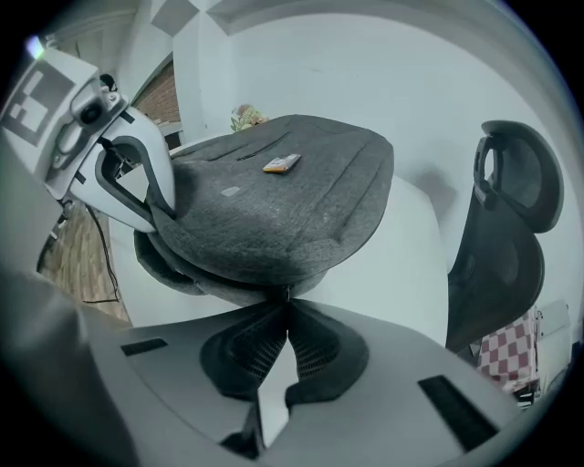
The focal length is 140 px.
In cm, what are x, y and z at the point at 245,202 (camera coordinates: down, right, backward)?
(-3.5, -5.3, -15.6)

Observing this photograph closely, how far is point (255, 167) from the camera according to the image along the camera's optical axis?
8.14 inches

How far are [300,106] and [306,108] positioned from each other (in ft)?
0.099

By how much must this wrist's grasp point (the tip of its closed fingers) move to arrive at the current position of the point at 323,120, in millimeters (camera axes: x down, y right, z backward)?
(-327, 86, -175)

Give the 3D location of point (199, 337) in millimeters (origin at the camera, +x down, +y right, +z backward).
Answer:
(47, -41, -46)

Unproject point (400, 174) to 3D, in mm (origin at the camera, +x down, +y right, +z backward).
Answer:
(-230, 437, -447)

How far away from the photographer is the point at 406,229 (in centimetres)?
20.3

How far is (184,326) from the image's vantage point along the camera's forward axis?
1.98 inches

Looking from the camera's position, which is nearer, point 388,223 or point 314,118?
point 388,223

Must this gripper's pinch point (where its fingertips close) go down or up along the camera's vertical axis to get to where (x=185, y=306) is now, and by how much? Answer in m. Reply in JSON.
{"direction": "down", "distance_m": 0.020}

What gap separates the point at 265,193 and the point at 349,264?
0.431 ft

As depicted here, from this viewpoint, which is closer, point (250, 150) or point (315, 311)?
point (315, 311)

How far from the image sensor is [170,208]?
109 millimetres

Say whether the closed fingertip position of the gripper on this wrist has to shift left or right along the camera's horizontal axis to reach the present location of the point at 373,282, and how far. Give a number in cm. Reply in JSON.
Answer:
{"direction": "right", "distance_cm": 10.1}

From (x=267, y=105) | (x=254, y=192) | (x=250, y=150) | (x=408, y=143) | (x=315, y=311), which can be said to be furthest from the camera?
(x=267, y=105)

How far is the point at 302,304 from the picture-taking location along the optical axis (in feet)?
0.310

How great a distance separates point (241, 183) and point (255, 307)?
6.17 inches

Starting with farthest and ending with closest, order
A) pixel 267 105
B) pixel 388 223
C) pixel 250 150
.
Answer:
1. pixel 267 105
2. pixel 250 150
3. pixel 388 223

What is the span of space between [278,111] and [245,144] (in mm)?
548

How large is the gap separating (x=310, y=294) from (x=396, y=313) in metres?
0.101

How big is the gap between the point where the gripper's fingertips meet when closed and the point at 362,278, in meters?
0.094

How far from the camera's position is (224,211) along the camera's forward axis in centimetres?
14.8

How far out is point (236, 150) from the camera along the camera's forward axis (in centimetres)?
23.4

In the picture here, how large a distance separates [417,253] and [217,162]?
14.15 inches

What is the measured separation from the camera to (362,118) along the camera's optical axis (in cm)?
42.1

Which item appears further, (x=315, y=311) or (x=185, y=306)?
(x=185, y=306)

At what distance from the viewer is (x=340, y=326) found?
0.062 metres
